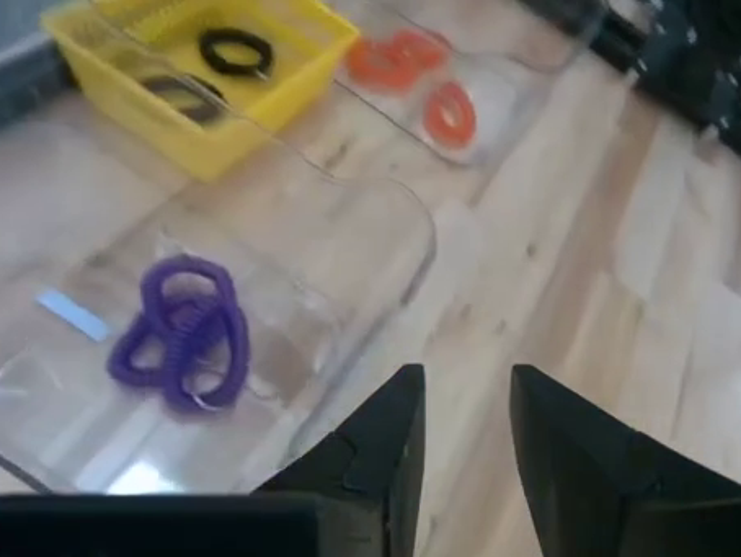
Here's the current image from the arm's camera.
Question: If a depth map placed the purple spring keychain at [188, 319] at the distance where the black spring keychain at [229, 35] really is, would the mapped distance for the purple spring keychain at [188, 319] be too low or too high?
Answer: Too high

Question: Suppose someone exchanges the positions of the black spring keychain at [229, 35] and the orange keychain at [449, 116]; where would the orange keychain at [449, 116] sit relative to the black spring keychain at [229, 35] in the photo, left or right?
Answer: Left

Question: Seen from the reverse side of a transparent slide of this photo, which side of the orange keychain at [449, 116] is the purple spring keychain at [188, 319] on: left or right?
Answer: Right

